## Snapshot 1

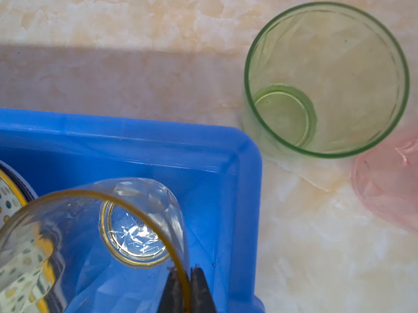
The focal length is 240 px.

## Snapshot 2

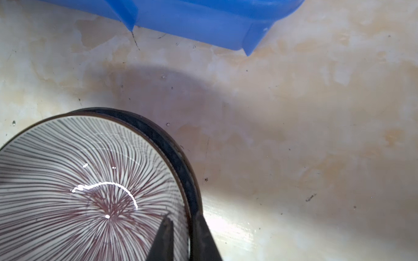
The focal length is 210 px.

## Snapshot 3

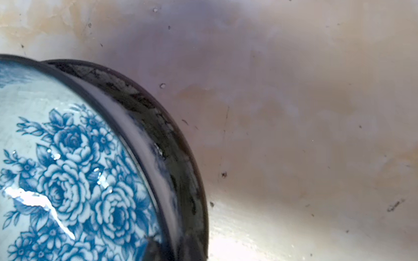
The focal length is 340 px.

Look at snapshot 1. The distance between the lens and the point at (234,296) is 0.11 meters.
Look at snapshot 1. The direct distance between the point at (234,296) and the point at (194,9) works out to 0.24 meters.
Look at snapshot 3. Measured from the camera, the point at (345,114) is 0.18 meters away.
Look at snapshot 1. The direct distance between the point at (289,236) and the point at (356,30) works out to 0.15 meters.
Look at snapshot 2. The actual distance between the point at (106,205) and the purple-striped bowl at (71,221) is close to 0.02 meters.
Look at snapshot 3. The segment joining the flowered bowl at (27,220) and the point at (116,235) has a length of 0.04 meters.
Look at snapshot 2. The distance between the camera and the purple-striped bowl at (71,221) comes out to 0.13 meters.
